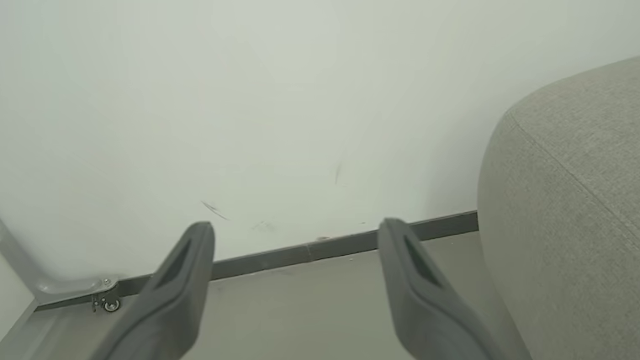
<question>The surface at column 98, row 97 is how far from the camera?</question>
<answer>71.8 cm.</answer>
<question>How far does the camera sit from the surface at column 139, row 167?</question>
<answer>78.5 cm.</answer>
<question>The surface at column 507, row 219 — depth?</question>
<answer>46.4 cm.</answer>
